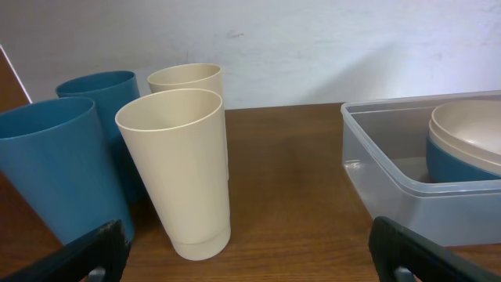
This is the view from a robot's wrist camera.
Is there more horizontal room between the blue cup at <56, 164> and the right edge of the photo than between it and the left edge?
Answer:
yes
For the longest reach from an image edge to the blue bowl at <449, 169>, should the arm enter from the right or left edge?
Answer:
left
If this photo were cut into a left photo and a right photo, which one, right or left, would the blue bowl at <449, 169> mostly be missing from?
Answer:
left
